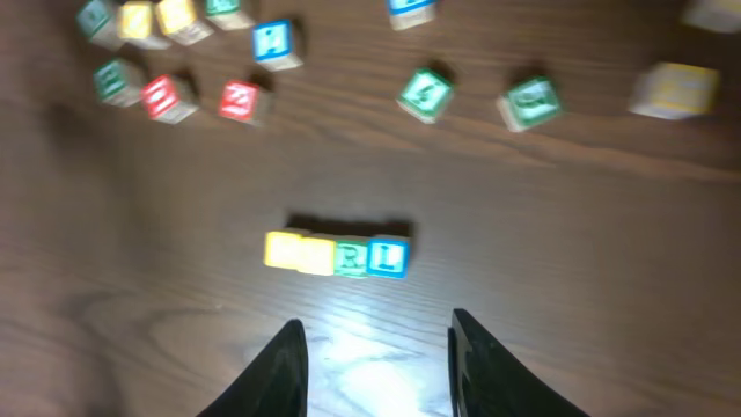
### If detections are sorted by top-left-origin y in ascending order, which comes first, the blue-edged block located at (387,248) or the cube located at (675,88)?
The cube

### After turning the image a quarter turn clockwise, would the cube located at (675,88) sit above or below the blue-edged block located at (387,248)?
Below

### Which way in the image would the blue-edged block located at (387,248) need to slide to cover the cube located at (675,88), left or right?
Right

